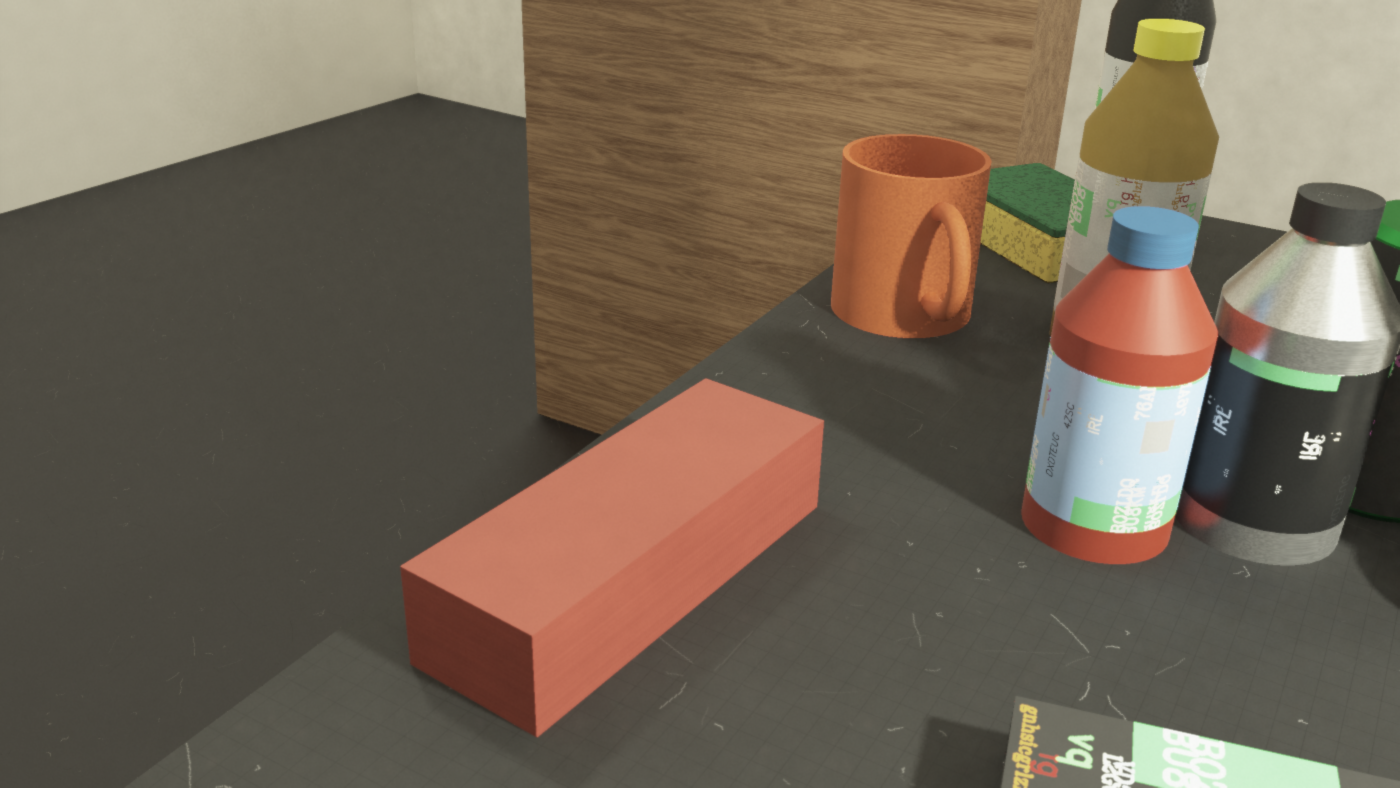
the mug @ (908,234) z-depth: 0.661 m.
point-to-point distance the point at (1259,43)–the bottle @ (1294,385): 2.414 m.
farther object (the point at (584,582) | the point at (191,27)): The point at (191,27).
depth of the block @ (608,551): 0.437 m.
